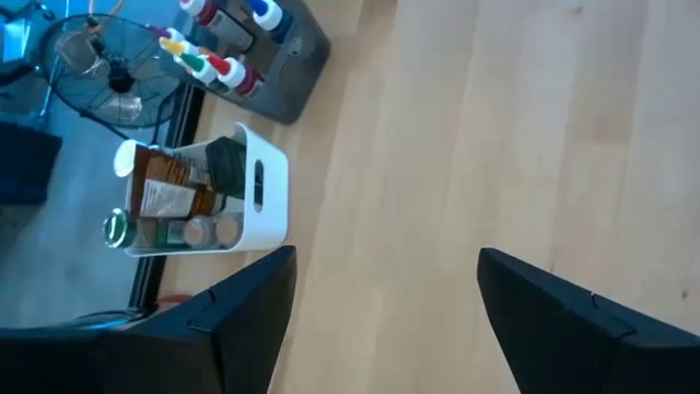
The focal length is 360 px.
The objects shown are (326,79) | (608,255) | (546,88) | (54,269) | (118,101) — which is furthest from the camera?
(54,269)

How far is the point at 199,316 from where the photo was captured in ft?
0.21

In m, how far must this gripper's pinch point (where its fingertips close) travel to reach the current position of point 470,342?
0.26

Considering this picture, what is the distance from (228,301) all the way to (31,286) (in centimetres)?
299.5

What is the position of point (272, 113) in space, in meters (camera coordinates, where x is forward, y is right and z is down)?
(0.412, -0.094, -0.102)

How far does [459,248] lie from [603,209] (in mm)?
122

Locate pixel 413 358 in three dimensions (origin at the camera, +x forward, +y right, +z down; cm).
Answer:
(33.9, 5.8, 15.2)

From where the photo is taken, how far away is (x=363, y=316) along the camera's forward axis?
36.7cm

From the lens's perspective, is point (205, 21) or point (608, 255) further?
point (205, 21)

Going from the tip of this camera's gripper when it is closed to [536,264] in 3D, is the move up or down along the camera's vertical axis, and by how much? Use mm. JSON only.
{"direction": "down", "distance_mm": 37}

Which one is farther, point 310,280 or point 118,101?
point 118,101

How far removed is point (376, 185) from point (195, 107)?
31.7 centimetres

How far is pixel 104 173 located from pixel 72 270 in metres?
0.60

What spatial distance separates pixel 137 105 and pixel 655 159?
1.89 metres

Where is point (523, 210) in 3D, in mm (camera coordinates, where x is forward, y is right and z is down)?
(320, 154, 9)

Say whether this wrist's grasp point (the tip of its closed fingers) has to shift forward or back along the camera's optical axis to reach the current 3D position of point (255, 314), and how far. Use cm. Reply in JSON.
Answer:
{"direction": "back", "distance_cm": 3.5}

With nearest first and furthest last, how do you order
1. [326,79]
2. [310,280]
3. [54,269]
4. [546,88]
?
[546,88] → [310,280] → [326,79] → [54,269]

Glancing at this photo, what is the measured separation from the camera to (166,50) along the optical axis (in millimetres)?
439

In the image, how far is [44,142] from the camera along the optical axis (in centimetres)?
227.9

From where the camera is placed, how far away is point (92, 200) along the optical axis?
207.7 centimetres

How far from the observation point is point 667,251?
27.1 centimetres

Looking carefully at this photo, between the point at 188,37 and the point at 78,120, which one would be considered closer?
the point at 188,37

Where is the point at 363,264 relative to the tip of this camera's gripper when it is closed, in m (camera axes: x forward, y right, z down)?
(0.268, 0.001, 0.049)

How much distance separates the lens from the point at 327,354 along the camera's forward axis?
0.38 m

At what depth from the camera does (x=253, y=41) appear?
0.50 metres

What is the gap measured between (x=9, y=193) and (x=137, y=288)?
2476mm

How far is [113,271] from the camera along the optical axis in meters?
1.89
